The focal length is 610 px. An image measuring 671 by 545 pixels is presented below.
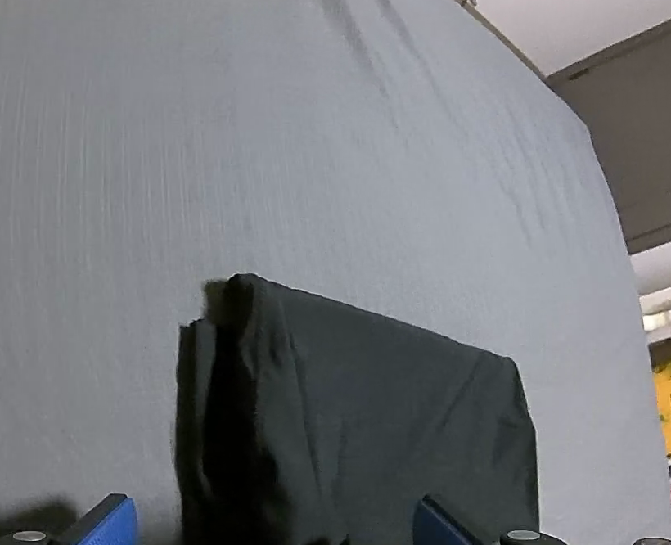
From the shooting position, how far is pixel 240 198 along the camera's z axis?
0.212 meters

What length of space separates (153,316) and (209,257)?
0.032 m

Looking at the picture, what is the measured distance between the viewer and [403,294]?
269 mm

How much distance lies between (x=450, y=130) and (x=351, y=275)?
0.601 ft

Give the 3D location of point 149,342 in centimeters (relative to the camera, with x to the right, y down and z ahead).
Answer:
(-5.1, 1.9, 16.1)

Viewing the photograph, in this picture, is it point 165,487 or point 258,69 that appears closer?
point 165,487

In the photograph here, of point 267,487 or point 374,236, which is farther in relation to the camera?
point 374,236

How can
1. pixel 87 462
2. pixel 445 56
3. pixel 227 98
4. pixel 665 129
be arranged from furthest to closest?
1. pixel 665 129
2. pixel 445 56
3. pixel 227 98
4. pixel 87 462

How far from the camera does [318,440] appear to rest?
182mm

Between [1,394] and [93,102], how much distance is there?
98 mm

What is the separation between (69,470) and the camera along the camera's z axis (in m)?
0.130

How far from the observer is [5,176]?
5.67 inches

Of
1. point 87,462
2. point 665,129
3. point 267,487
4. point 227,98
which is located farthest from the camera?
point 665,129

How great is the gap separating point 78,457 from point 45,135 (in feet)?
0.300

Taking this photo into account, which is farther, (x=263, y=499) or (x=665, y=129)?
(x=665, y=129)

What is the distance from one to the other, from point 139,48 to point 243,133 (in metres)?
0.051

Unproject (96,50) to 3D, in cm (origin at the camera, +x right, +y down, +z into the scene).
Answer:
(-7.8, -7.7, 18.6)

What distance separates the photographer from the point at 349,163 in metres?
0.276

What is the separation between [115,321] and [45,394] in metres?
0.030

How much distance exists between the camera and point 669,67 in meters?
2.662

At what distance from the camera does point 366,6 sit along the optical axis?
36.4 centimetres

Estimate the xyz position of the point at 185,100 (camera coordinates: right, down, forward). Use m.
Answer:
(-0.052, -0.063, 0.209)

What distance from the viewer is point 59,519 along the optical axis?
12.4 cm
